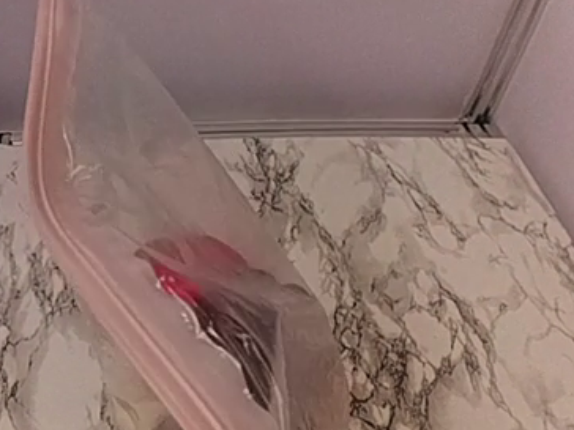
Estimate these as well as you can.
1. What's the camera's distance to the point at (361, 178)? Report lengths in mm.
592 mm
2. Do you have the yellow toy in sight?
nope
